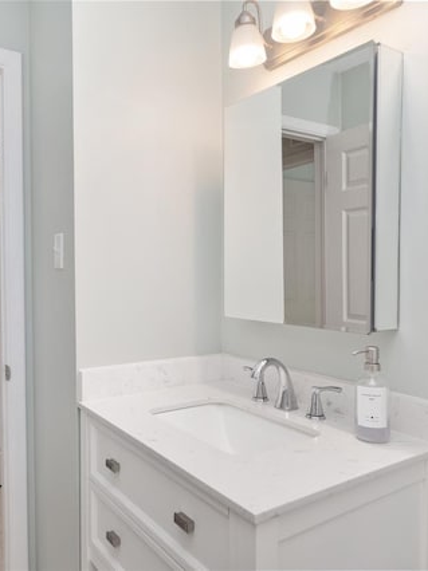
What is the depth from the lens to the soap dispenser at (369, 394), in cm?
108.3
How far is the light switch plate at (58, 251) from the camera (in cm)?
151.8
